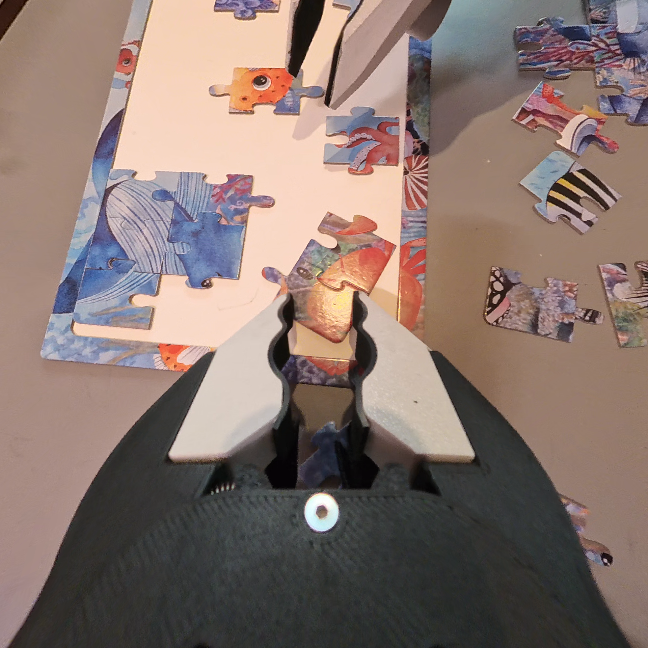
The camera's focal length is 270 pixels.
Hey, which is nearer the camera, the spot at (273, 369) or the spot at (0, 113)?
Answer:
The nearer to the camera, of the spot at (273, 369) and the spot at (0, 113), is the spot at (273, 369).
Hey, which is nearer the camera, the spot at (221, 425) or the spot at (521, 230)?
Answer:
The nearer to the camera, of the spot at (221, 425) and the spot at (521, 230), is the spot at (221, 425).
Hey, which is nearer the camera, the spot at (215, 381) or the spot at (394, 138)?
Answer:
The nearer to the camera, of the spot at (215, 381) and the spot at (394, 138), is the spot at (215, 381).
